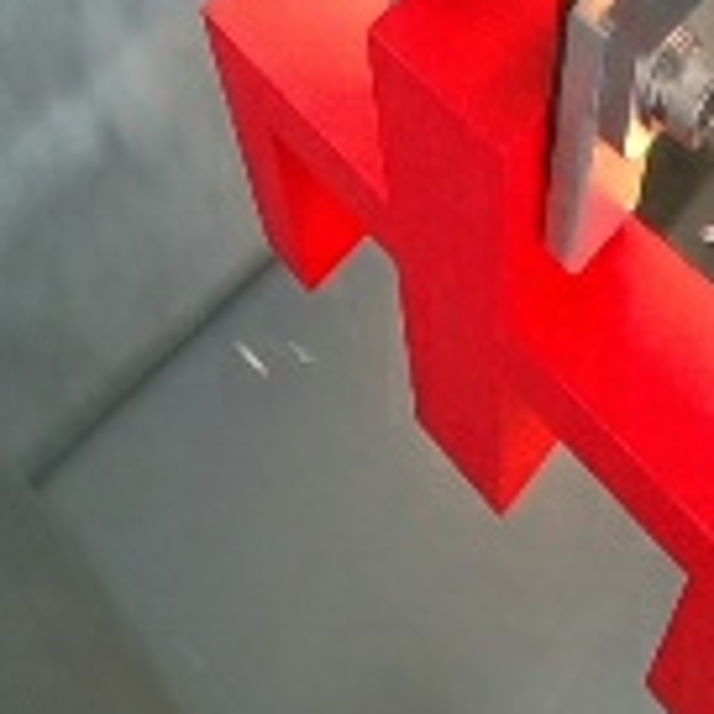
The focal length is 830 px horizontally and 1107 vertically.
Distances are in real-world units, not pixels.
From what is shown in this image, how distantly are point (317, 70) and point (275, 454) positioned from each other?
0.912ft

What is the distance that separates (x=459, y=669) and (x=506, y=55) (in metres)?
0.288

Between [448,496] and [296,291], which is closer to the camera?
[448,496]

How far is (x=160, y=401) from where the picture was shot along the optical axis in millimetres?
481

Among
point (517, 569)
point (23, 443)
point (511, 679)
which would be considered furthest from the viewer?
point (23, 443)

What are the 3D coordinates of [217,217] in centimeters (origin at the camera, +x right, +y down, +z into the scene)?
(-8.2, -6.3, 50.2)

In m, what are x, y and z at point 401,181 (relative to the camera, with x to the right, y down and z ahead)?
(0.009, -0.026, 0.159)

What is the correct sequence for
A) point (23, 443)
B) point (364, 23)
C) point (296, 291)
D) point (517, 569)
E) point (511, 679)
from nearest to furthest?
1. point (364, 23)
2. point (511, 679)
3. point (517, 569)
4. point (23, 443)
5. point (296, 291)

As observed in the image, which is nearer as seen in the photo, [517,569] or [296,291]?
[517,569]

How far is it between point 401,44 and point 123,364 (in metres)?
0.372

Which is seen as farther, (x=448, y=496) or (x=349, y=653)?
(x=448, y=496)

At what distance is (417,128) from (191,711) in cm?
30.5

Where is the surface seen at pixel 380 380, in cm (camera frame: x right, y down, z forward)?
(1.4, 1.0, 46.5)

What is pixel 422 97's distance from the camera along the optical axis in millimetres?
138

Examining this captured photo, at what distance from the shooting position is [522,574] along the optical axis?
399 millimetres

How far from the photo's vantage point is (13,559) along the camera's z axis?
40.9 centimetres

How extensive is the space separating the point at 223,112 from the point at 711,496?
413 millimetres

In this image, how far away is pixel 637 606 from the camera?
38.2 centimetres

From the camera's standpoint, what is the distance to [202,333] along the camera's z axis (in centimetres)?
50.0

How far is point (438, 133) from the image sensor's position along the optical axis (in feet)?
0.460

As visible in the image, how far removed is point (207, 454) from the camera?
1.507 ft

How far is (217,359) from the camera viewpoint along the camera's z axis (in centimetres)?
48.9

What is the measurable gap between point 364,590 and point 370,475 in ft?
0.161
